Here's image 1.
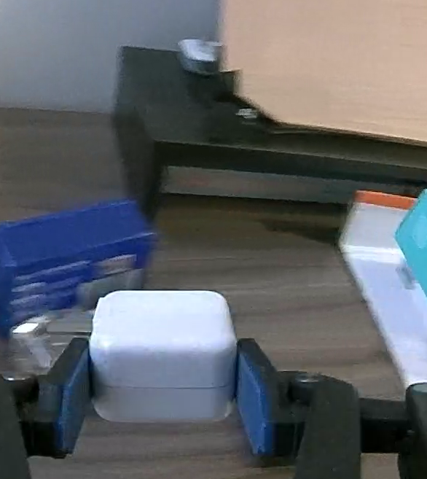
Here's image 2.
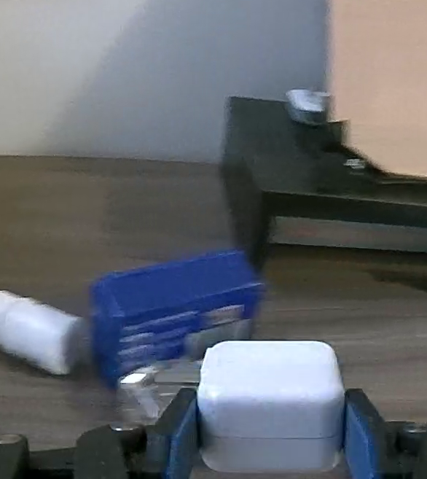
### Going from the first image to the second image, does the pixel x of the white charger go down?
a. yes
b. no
b

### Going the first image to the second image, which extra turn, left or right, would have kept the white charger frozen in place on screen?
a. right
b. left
a

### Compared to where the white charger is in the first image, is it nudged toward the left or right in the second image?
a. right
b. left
a

